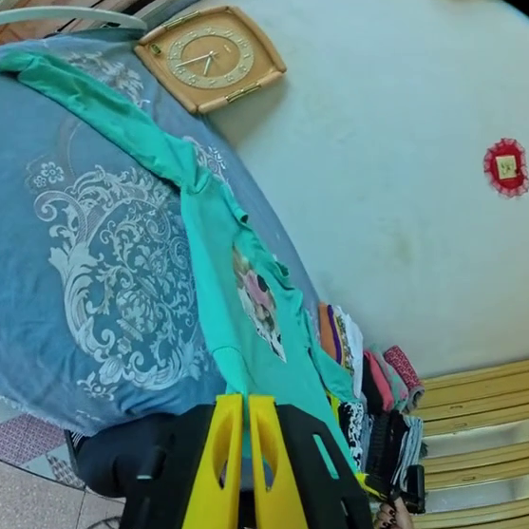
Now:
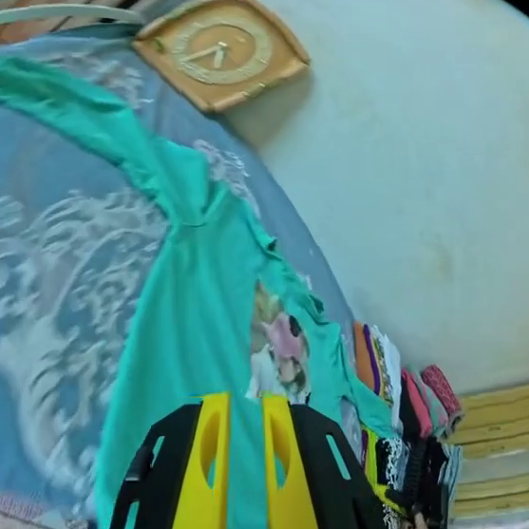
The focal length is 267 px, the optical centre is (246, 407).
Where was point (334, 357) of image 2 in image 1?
[298, 317]
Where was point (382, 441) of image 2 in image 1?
[344, 405]
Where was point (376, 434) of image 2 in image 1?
[339, 399]
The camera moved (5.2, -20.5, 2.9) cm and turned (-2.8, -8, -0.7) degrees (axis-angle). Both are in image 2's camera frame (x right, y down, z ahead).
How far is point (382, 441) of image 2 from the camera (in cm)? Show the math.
Match in image 1: (344, 405)
Lens distortion: too large to triangulate
Estimated depth ~ 107.6 cm
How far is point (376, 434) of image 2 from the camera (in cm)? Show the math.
Match in image 1: (339, 399)
Lens distortion: too large to triangulate
Estimated depth ~ 106.4 cm
